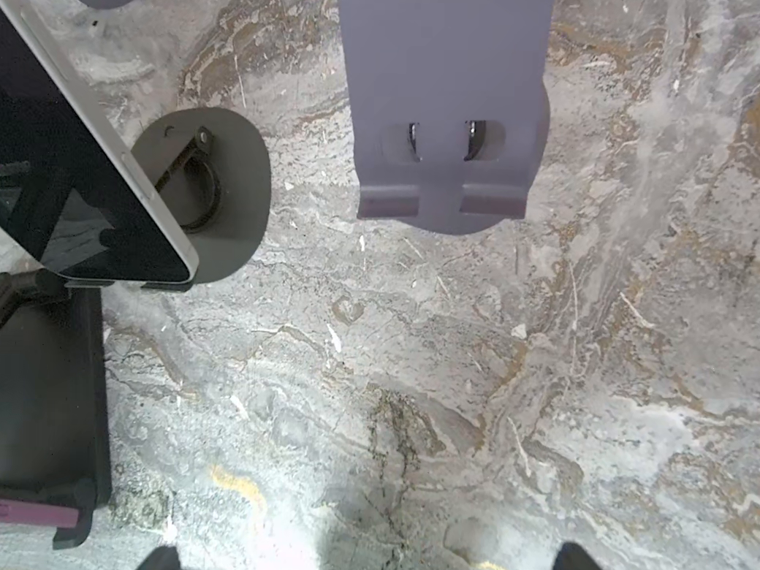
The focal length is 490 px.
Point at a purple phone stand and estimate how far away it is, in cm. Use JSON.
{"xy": [443, 13], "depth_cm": 14.2}
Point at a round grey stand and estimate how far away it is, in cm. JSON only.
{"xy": [234, 165], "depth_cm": 24.1}
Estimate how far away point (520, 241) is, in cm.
20.8
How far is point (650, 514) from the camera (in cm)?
18.9
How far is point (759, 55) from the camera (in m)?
0.19
